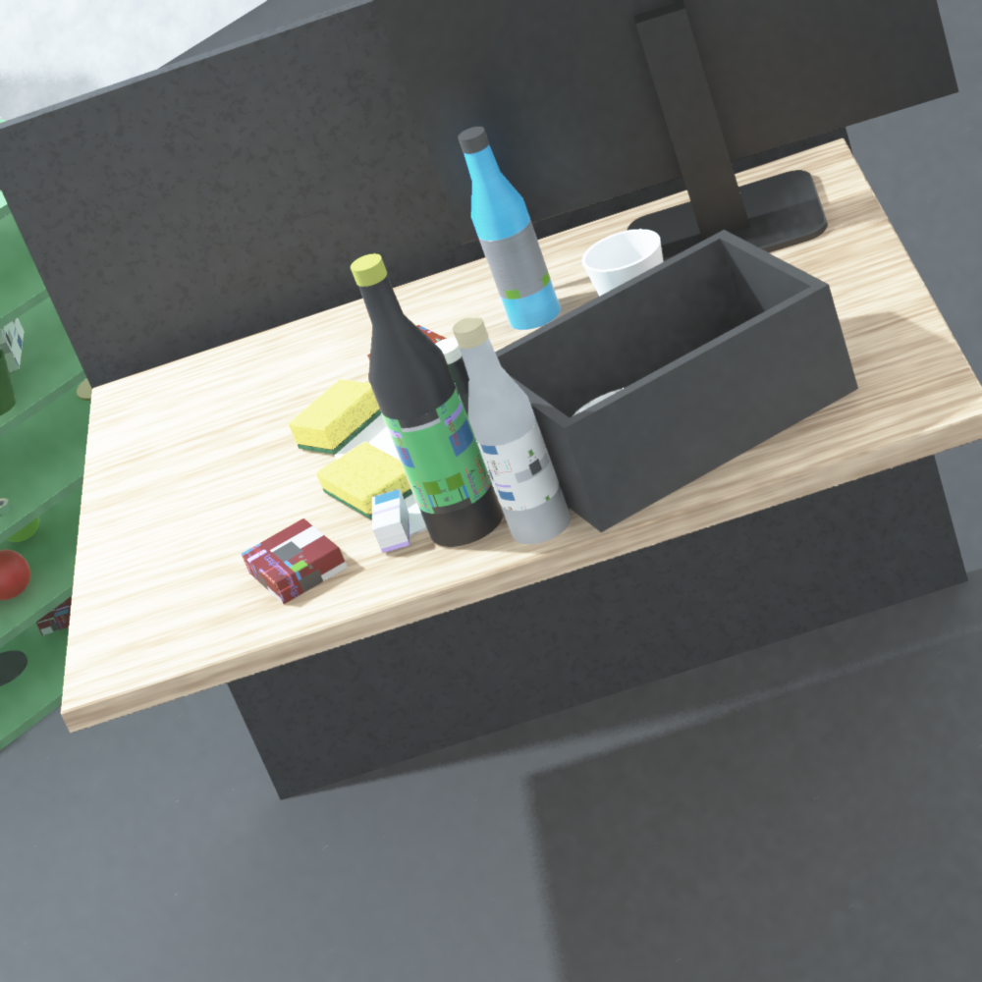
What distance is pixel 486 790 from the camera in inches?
131.80

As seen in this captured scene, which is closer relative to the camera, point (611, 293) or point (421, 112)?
point (611, 293)

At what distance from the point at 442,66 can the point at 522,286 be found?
254 millimetres

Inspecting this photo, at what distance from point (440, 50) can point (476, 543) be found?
594mm

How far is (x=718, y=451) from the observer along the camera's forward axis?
97.97 inches

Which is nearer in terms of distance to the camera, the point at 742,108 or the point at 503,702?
the point at 742,108

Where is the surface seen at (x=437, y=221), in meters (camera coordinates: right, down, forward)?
(-0.064, -0.321, 3.079)

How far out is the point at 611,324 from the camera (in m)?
2.610

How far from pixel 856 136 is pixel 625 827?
183.9 centimetres

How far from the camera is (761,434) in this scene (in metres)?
2.504

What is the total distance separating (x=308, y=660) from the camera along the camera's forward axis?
132.59 inches

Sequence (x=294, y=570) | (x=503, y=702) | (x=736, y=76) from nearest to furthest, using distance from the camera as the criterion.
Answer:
(x=294, y=570) < (x=736, y=76) < (x=503, y=702)

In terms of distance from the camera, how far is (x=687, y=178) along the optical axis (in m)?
2.851

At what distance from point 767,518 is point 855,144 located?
1.461 meters

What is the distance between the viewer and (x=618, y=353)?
262.5 centimetres

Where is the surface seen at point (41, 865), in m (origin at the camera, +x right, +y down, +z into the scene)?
(-0.611, 0.510, 3.521)

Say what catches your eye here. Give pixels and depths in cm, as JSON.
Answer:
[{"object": "sponge", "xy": [335, 417], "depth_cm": 275.6}, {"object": "bottle", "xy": [510, 441], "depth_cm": 242.9}]

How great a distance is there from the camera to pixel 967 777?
3070mm
